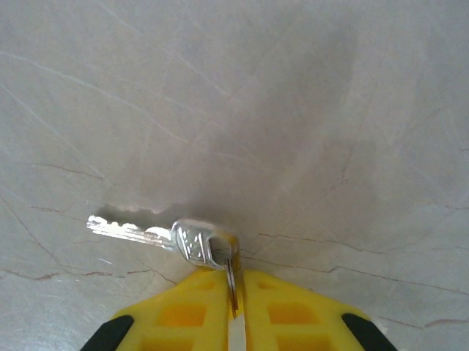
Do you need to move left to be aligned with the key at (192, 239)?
Yes.
